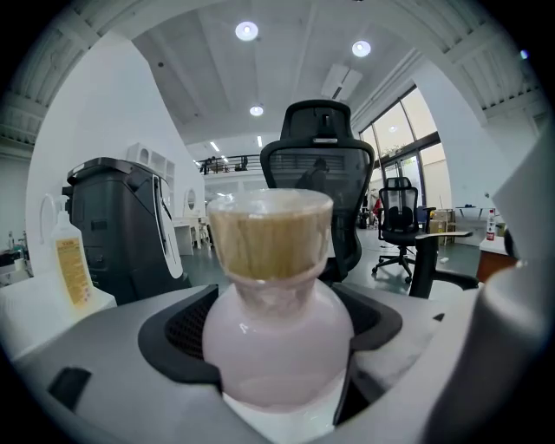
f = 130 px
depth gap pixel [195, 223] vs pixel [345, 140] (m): 2.3
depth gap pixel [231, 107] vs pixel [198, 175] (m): 0.6
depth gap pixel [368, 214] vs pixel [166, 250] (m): 3.4
